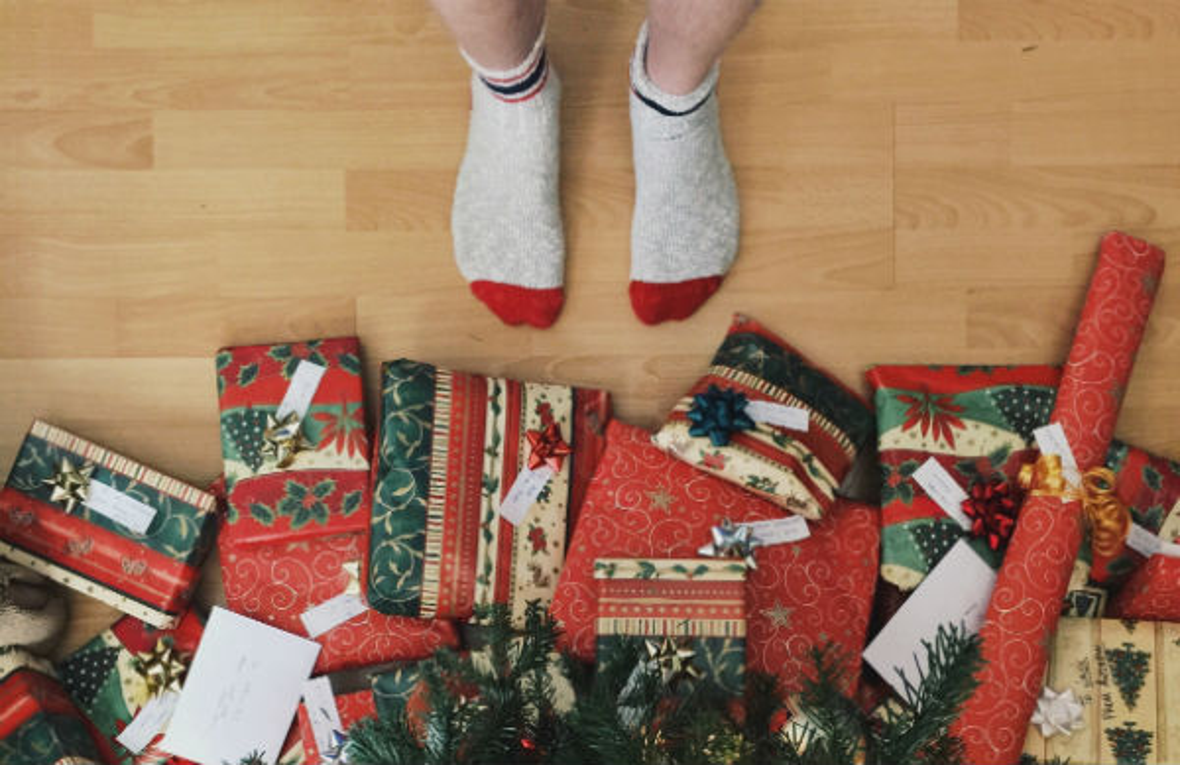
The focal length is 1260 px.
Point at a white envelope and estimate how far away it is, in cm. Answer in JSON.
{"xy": [933, 612], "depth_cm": 116.5}
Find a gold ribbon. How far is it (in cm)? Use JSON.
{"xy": [1090, 496], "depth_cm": 116.4}
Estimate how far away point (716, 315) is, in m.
1.262
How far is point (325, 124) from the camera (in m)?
1.269
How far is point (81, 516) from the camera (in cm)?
118.9
